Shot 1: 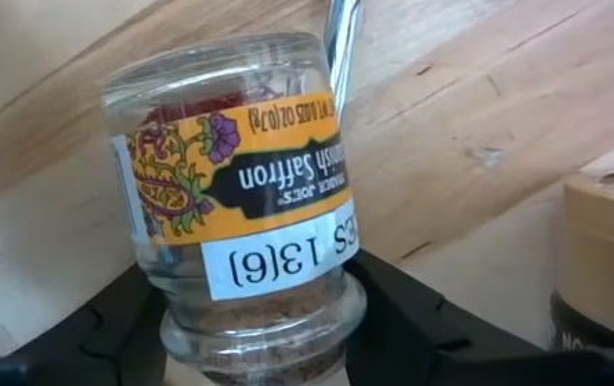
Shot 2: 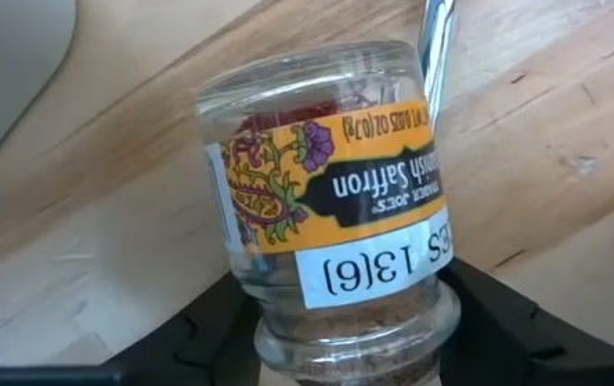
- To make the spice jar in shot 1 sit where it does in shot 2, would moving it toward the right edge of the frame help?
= yes
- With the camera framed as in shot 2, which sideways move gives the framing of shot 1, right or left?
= right
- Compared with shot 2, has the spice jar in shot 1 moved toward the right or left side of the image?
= left
